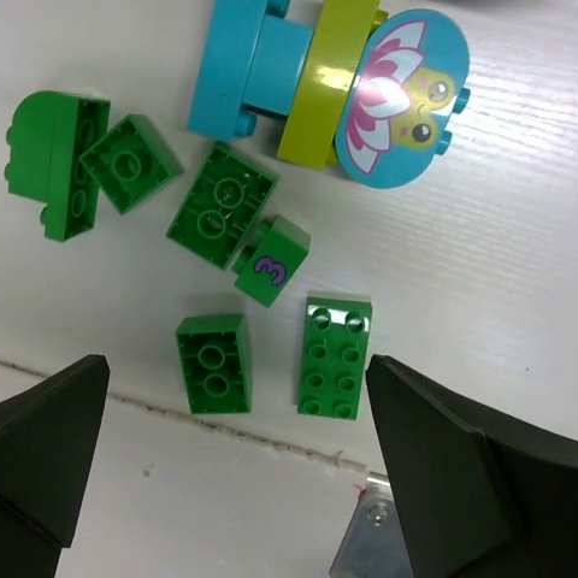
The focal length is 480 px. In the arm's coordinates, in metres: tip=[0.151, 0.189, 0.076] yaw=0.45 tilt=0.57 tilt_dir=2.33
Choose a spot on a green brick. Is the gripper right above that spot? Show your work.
Green brick: at (213, 346)
Where the gripper would land: (264, 299)
Gap right in the image ≈ -0.027 m
Gap up in the image ≈ -0.029 m
Image right, in the arm's axes = (cos(yaw), sin(yaw)) = (cos(0.45), sin(0.45)) = (0.900, 0.435)
Image up, in the arm's axes = (-sin(yaw), cos(yaw)) = (-0.435, 0.900)
Move = gap right × image right + gap up × image up = -0.027 × (0.900, 0.435) + (-0.029) × (-0.435, 0.900) = (-0.012, -0.038) m
Goal = tip + move = (0.151, 0.189) + (-0.012, -0.038) = (0.139, 0.151) m
Distance to move = √((-0.012)² + (-0.038)²) = 0.040 m
Lined up (within 0.02 m)? 0.040 ≥ 0.02, so no
